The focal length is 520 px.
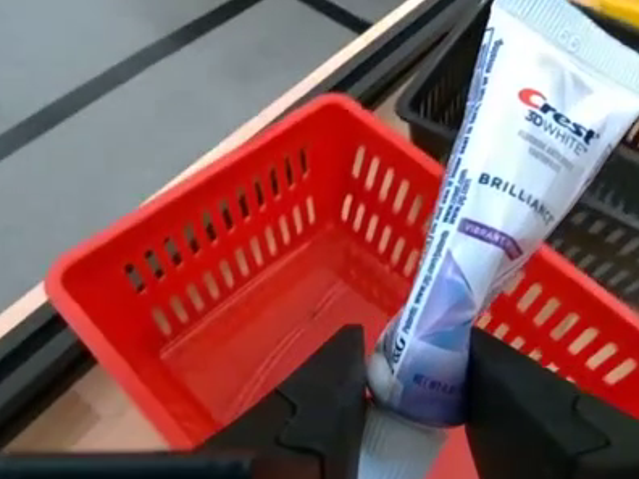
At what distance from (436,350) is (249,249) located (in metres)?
0.110

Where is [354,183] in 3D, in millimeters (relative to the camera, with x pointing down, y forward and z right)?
(-20, 190, 13)

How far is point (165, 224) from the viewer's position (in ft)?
0.506

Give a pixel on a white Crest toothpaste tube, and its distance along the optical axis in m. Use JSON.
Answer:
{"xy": [523, 145], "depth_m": 0.084}

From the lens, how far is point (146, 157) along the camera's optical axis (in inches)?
50.27

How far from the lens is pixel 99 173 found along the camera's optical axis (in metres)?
1.249

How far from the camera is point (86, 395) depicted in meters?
0.178

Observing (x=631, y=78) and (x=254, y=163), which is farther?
(x=254, y=163)

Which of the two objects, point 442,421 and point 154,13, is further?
point 154,13

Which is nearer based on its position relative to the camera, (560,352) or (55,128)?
(560,352)

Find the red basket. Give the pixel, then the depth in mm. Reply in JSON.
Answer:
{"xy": [249, 274], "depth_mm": 193}

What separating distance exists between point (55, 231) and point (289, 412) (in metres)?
1.220

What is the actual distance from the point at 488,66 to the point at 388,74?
165mm

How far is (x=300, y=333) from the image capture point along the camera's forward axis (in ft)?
0.617

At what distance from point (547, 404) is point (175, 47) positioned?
1.614 m

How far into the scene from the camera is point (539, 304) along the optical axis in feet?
0.518

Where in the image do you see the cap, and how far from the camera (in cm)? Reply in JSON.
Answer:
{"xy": [386, 468], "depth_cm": 9.5}

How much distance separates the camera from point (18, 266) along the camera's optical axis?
1.106m

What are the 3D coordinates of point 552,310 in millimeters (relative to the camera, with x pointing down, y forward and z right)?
(23, 162, 75)

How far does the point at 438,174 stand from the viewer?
16.4 centimetres
